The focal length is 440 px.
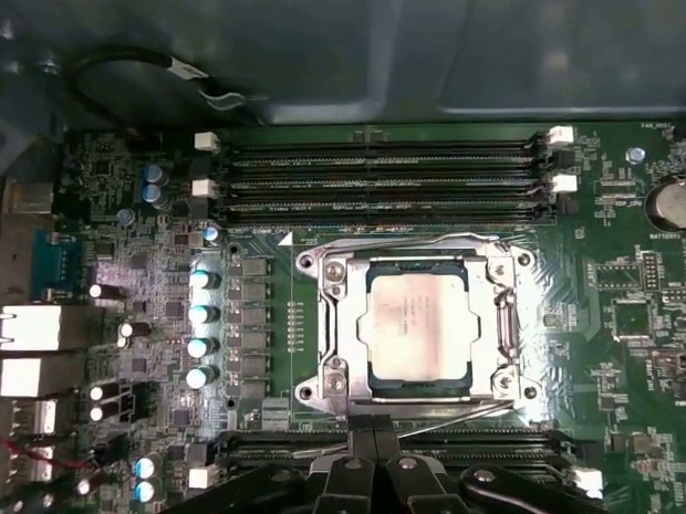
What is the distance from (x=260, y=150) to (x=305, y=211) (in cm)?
3.4

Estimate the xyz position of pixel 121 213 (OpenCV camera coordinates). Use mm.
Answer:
(-99, -19, 195)

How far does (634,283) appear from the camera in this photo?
187 mm

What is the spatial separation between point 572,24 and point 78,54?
0.524 ft

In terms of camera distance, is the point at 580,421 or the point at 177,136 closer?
the point at 580,421

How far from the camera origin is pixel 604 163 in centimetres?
19.4

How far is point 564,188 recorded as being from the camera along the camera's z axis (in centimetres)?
17.5

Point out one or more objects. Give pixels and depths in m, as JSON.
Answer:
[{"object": "cpu", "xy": [418, 323], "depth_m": 0.179}]

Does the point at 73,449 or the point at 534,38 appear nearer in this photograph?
the point at 534,38

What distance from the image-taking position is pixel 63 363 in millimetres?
174

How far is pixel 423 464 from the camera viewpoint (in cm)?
11.0

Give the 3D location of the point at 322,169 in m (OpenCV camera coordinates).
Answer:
(-0.009, -0.038, 0.194)

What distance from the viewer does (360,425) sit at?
0.145 m

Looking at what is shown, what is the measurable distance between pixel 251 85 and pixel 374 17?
0.063 m

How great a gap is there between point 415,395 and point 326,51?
0.137 m

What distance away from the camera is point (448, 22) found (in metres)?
0.134

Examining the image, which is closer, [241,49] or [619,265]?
[241,49]

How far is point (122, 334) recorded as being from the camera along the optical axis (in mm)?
179
